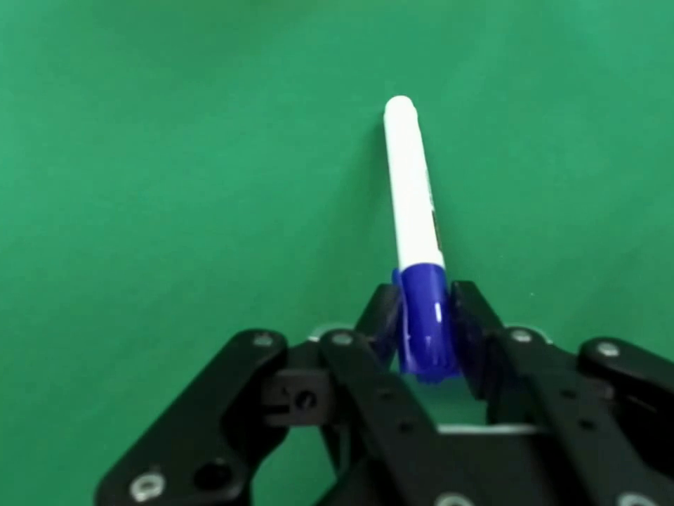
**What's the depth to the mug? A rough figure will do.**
No mug in view, so I can't say.

**Looking at this photo, is point <310, 319> or the blue cap farther from where the picture was taken?**
I think point <310, 319>.

**does point <208, 158> exceed 10 cm in distance from the camera
Reply YES or NO.**
YES

**Which object has the greater depth, the marker or point <501, 433>?**
The marker is farther.

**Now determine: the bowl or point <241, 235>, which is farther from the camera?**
There isn't a bowl in this view.

